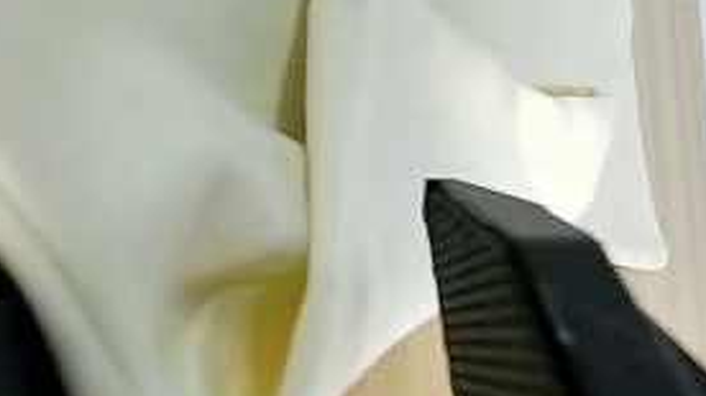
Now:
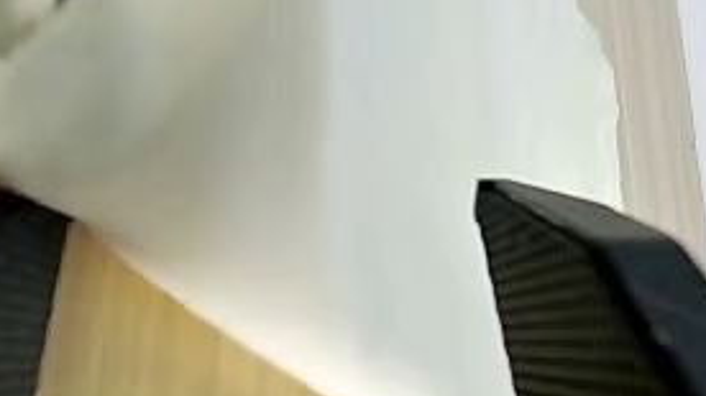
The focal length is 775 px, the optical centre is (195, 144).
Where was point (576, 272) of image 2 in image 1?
on the gripper
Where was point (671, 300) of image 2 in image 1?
on the gripper
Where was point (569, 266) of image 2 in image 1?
on the gripper
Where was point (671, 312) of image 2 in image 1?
on the gripper
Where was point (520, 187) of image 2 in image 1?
on the gripper
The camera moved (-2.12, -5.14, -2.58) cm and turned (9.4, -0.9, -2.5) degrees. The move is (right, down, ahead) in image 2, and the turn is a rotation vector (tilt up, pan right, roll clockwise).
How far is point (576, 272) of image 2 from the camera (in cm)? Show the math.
Same point in image 1: it moves with the camera, so can't triangulate
Depth by eye ≈ 7.2 cm
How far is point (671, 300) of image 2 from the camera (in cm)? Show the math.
Same point in image 1: it moves with the camera, so can't triangulate
Depth by eye ≈ 6.4 cm
